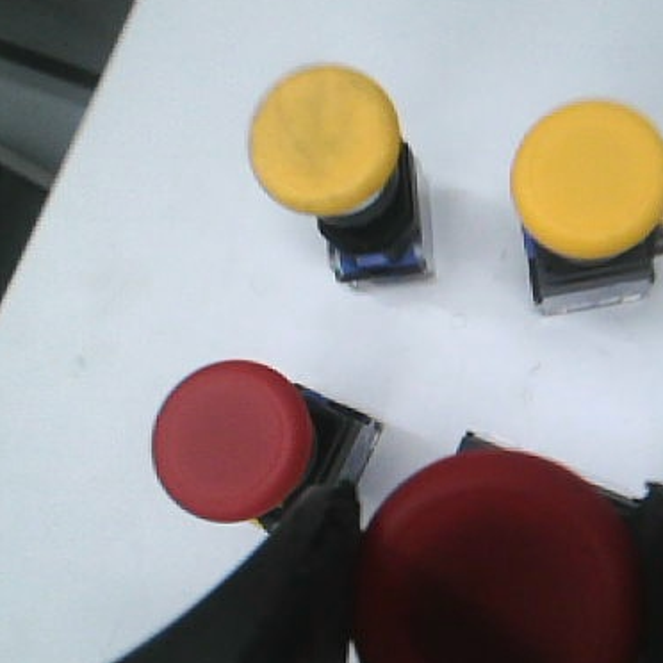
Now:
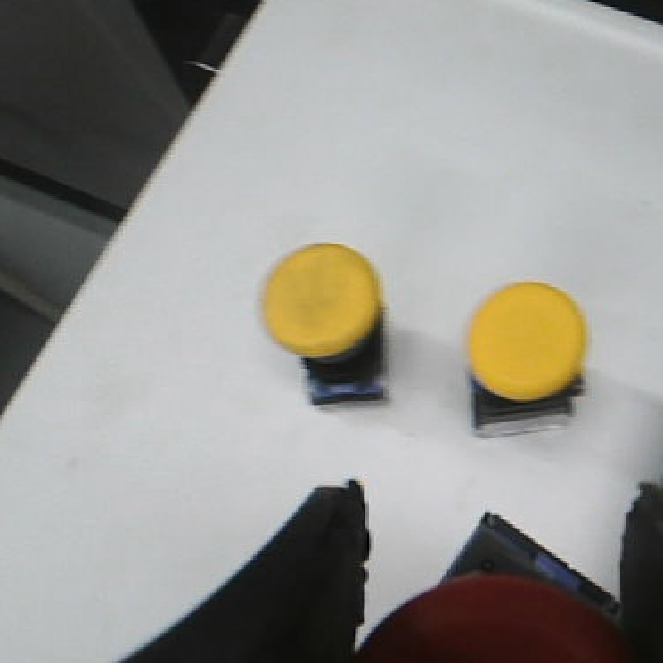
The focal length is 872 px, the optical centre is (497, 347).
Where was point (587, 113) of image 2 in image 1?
out of view
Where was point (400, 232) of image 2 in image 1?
[434, 69]
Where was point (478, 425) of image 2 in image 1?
[540, 298]
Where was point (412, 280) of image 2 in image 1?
[452, 127]
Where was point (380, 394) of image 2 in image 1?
[419, 267]
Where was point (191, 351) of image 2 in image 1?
[198, 228]
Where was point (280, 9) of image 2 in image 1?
out of view
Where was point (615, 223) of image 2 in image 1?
out of view
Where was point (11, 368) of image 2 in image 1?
hidden
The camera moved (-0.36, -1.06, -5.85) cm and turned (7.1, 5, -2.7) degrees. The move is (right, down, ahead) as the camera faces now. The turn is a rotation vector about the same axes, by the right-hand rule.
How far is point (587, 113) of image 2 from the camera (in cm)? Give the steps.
In image 1: out of view, so can't triangulate
Depth ≈ 37.7 cm
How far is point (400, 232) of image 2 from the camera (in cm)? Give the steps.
In image 1: (434, 69)
Lens distortion: small
Corrected for the turn = (434, 69) rotated by (-7.1, -5, 2.7) degrees = (370, 178)
Disparity in y = 178 − 232 = -54 px
Pixels from centre = 178 − 347 = -169 px
Depth = (focal length × move down − pixels from centre × move ahead) / disparity = (872 × (-1.06) − (-169) × (-5.85)) / (-54) = (-924.32 − 988.65) / (-54) = -1912.97 / (-54) = 35.4 cm
